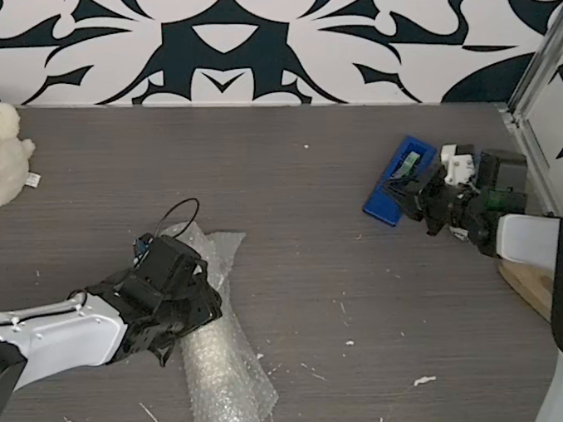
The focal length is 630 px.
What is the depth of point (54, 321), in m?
0.58
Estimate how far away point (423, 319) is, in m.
0.96
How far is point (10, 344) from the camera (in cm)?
50.5
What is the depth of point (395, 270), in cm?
101.0
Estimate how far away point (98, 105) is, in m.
1.26
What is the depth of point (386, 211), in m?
1.05
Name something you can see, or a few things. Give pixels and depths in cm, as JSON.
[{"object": "clear bubble wrap sheet", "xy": [231, 391], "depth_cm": 82.9}]
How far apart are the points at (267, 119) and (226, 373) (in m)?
0.56
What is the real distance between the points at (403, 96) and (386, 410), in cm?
64.1
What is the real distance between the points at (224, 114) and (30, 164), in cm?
39.1
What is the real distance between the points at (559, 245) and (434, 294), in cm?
37.3
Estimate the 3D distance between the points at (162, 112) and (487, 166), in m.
0.63
